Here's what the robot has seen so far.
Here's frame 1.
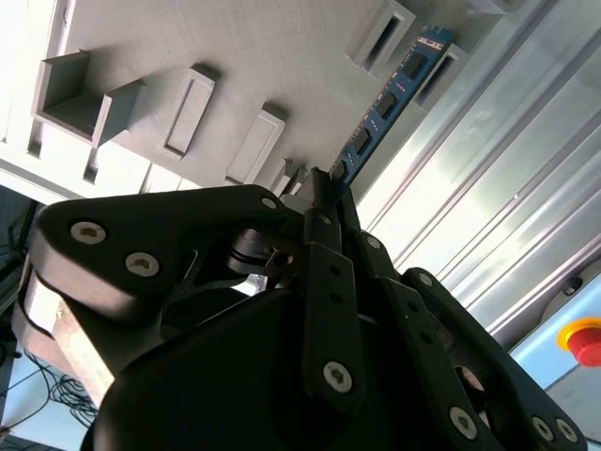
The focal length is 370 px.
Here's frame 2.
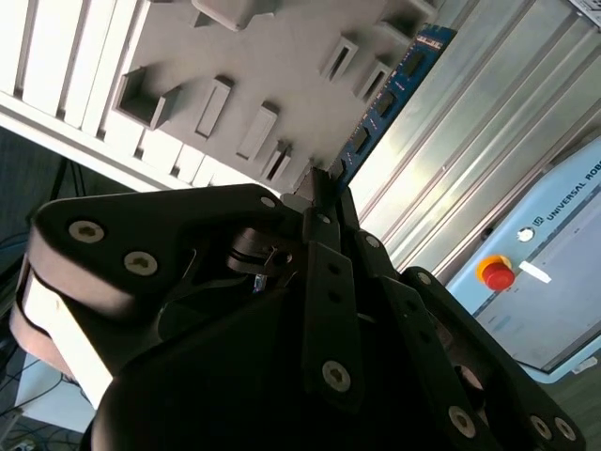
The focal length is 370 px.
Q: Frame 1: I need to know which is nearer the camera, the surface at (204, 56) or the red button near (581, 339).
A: The surface at (204, 56)
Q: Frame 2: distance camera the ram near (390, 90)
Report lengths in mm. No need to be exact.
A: 143mm
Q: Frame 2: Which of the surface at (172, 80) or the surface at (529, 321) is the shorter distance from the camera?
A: The surface at (172, 80)
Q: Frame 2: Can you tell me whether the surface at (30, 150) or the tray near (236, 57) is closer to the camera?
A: The tray near (236, 57)
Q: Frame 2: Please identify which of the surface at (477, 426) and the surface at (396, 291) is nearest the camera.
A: The surface at (477, 426)
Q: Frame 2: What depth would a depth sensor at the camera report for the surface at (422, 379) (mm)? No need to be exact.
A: 75mm
